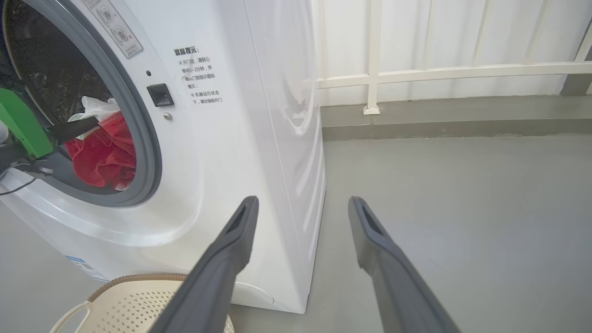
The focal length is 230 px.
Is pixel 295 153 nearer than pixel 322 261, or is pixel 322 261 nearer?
pixel 295 153

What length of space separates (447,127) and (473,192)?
0.29 metres

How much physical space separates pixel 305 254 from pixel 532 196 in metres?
0.64

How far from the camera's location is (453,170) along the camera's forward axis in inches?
27.25

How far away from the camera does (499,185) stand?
0.62m

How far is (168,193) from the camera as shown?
308 millimetres

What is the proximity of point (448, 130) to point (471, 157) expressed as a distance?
0.13m

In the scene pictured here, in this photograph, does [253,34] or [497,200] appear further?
[497,200]

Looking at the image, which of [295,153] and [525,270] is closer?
[295,153]

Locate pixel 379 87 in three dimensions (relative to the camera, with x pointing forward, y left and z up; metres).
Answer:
(0.919, -0.346, 0.321)

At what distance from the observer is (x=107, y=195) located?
0.34 m

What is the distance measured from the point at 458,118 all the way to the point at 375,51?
0.39 m

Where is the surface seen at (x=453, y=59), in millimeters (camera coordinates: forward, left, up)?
(792, -571, 383)

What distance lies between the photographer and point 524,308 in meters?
0.37

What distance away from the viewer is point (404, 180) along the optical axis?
0.69 metres

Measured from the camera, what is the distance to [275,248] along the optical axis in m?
0.30

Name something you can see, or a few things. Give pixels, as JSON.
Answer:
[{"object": "grey ring", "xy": [150, 144]}]

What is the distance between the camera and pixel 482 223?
0.53 m
